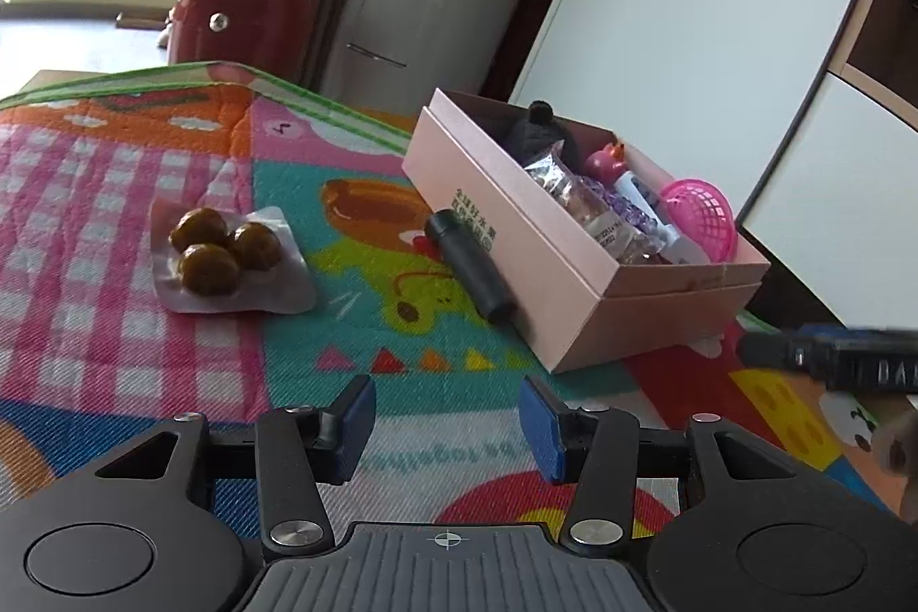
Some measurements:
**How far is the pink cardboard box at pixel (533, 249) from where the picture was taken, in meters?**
0.257 meters

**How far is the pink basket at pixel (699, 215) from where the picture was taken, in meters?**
0.348 meters

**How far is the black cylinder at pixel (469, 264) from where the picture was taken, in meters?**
0.276 meters

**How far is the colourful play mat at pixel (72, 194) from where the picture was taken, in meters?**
0.214 meters

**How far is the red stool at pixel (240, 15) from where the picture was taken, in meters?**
0.718 meters

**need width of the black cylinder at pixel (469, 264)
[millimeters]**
22 millimeters

